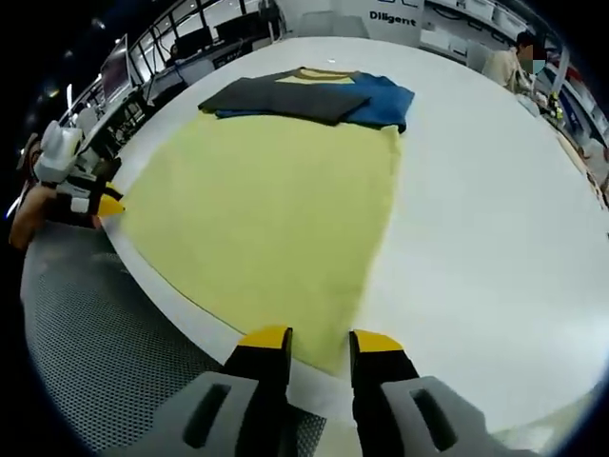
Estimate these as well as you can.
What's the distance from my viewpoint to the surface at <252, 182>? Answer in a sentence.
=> The distance between the lens and the surface at <252, 182> is 17.9 cm.
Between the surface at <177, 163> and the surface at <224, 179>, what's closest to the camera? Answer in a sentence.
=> The nearer to the camera, of the surface at <177, 163> and the surface at <224, 179>, is the surface at <224, 179>.
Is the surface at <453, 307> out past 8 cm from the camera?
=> yep
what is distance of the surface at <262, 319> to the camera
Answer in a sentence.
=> From the lens, the surface at <262, 319> is about 12.6 cm away.
